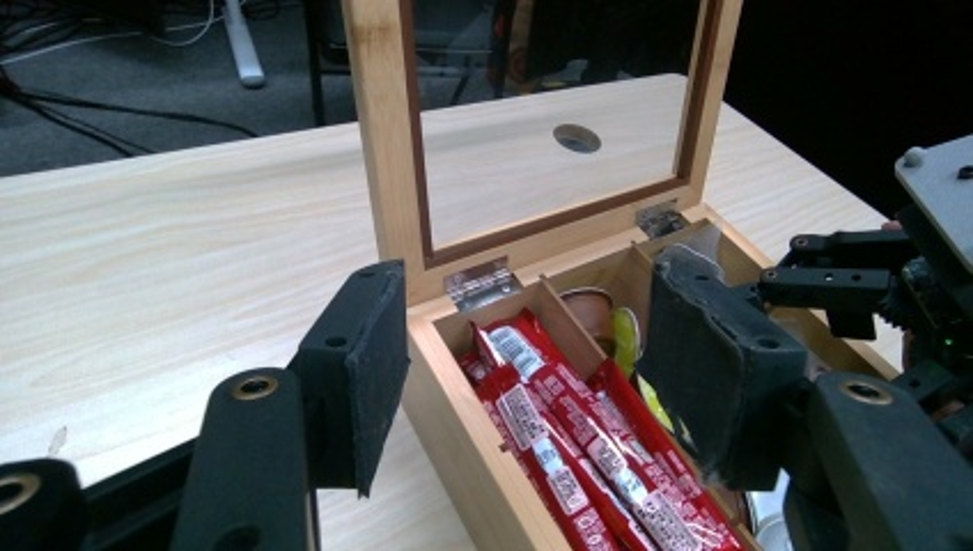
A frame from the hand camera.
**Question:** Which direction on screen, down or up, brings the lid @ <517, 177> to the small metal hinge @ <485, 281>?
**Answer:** down

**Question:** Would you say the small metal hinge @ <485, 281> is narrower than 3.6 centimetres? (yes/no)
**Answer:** yes

